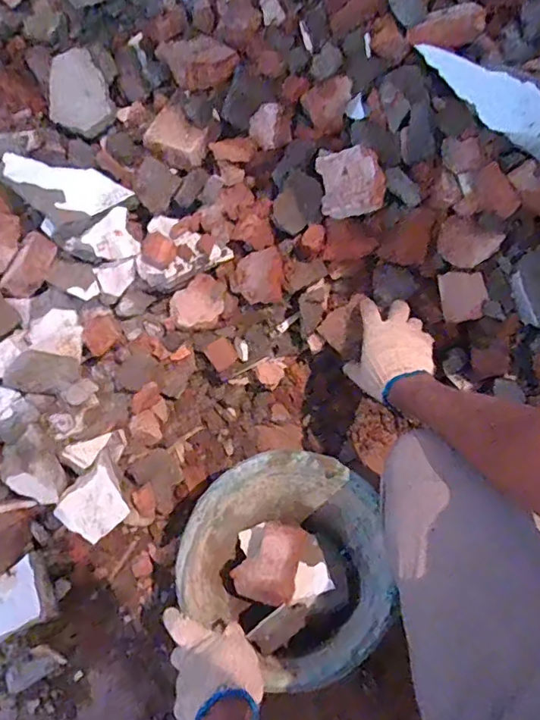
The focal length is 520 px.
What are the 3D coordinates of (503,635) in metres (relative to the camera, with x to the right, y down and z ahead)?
(0.206, 0.242, 0.460)

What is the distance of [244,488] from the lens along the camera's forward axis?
0.704 m

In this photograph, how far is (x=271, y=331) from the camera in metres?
0.836

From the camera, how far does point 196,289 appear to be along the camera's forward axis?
78.9 cm

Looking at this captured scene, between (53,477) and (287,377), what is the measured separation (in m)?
0.391

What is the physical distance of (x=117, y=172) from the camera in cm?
79.3

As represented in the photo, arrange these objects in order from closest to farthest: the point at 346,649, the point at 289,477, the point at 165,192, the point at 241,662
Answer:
the point at 241,662
the point at 346,649
the point at 289,477
the point at 165,192

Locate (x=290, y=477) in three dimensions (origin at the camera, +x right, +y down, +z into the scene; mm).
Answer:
(29, 160, 715)

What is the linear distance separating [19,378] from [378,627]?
1.835 feet

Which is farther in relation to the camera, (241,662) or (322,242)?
(322,242)

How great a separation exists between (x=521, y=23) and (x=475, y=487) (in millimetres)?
704

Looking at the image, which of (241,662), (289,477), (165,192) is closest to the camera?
(241,662)

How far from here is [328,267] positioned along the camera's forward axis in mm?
794

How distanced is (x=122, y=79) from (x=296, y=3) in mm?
297

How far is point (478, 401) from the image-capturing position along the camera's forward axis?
0.511 meters

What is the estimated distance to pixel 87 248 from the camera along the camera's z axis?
773 mm

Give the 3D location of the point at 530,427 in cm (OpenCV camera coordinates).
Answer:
(23.2, 6.0, 46.5)

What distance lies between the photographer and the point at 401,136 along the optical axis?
77.1 centimetres

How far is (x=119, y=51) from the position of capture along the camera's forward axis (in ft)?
2.748

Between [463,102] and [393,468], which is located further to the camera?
[463,102]

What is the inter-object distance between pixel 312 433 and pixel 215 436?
16.0 centimetres

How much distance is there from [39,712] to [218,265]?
0.655m
